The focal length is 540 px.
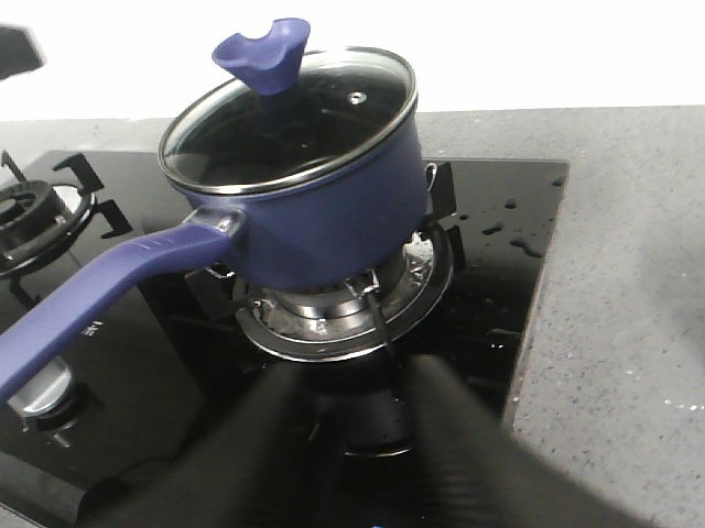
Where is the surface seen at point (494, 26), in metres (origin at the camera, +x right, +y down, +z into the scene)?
(0.132, -0.217, 0.522)

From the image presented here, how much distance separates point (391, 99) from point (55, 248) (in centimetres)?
44.2

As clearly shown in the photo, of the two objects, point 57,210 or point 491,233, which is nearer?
point 491,233

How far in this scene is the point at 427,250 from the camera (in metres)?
0.42

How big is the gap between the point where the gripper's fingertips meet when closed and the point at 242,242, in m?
0.21

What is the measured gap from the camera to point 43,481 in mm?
360

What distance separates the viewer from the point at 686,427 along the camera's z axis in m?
0.29

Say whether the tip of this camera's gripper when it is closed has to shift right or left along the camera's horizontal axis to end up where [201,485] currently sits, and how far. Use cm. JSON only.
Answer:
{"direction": "left", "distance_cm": 2.1}

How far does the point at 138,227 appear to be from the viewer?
23.23 inches

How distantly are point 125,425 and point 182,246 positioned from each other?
18.5 cm

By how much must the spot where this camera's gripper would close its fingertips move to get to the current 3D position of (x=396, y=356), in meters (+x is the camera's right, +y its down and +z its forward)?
(0.026, 0.039, 0.245)

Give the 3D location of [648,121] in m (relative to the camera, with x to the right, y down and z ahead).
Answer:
(0.268, -0.120, 0.500)

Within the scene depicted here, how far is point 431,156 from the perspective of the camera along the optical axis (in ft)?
1.80

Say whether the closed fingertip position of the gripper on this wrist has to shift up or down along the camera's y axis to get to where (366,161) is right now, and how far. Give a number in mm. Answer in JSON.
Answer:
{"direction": "up", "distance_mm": 81}

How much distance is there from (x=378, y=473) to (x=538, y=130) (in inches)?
14.76

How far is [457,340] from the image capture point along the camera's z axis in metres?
0.36

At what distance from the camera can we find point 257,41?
0.31 metres

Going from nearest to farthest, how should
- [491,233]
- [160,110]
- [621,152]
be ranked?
1. [491,233]
2. [621,152]
3. [160,110]

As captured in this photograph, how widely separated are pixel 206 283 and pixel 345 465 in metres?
0.16

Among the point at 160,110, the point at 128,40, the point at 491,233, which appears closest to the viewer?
the point at 491,233

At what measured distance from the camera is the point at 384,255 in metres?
0.34

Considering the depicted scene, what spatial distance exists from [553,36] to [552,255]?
0.755ft

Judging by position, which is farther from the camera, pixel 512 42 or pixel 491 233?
pixel 512 42

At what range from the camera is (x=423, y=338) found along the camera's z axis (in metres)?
0.37

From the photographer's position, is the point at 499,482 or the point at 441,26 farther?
the point at 441,26

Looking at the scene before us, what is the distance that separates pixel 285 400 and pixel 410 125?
0.25 metres

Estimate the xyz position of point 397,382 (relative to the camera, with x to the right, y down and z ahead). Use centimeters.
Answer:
(2.6, 8.4, 34.9)
